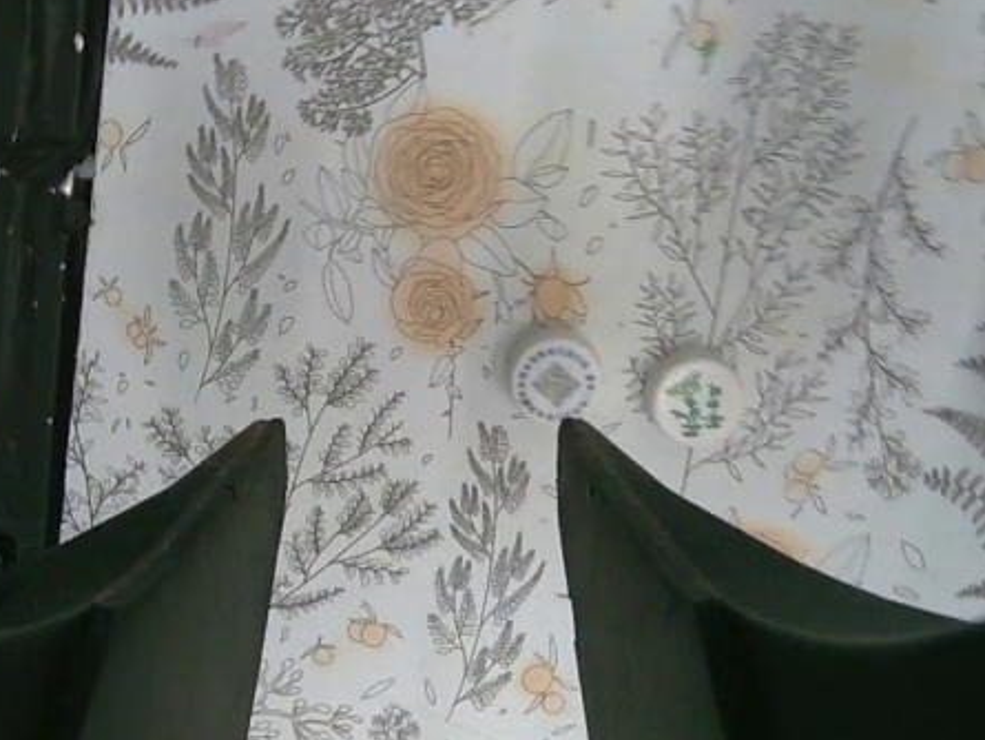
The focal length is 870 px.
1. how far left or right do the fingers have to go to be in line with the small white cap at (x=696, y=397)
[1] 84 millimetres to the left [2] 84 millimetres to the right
[2] 84 millimetres to the right
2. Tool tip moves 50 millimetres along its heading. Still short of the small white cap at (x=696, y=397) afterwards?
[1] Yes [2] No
[1] Yes
